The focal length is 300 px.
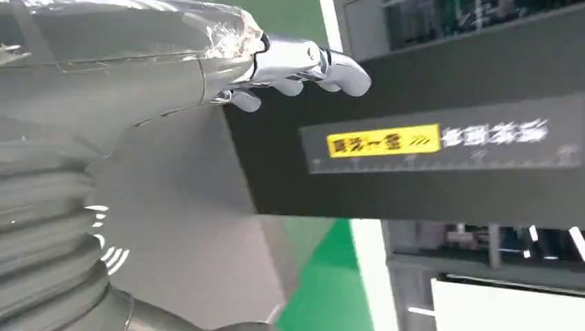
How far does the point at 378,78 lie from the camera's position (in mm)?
215

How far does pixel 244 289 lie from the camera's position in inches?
12.50

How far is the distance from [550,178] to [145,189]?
0.28 metres

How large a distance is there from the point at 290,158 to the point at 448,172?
0.14 meters

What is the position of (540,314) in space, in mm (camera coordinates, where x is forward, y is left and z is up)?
(1614, -1344, -818)

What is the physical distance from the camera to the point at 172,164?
9.82 inches

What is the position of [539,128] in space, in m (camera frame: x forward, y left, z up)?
(0.174, -0.144, 0.023)

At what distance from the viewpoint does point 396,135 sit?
0.22 m

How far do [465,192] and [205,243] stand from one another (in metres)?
0.22

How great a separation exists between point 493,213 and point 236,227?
231mm

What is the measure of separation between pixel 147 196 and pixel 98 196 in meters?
0.04

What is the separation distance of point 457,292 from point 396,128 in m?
2.00

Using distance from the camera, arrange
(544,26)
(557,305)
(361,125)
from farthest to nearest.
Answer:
(557,305)
(361,125)
(544,26)

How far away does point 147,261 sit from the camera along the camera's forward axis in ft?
0.74

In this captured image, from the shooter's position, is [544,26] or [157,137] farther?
[157,137]

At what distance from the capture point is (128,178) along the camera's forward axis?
0.713 ft

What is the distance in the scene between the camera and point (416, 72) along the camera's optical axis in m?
0.20

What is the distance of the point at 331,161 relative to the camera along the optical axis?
0.26 meters

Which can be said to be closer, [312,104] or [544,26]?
[544,26]

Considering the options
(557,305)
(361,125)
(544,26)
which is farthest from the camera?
(557,305)

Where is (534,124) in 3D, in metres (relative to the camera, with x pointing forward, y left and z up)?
(0.174, -0.141, 0.025)

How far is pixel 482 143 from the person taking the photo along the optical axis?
0.632 ft
